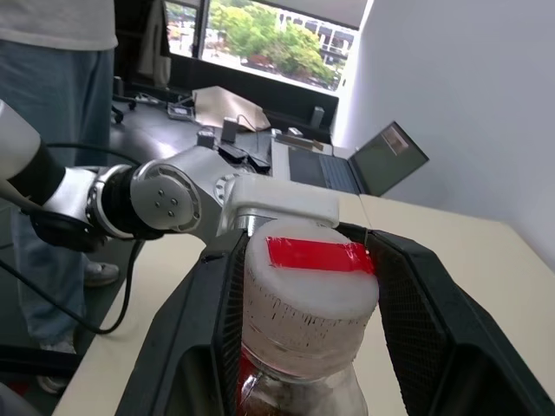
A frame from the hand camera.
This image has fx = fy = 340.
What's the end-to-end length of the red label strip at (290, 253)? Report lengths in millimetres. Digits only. 28
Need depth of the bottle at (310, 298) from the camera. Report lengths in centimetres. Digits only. 8.2
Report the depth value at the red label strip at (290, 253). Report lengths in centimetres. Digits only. 9.1
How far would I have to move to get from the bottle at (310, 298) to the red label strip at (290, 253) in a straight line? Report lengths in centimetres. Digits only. 1.4
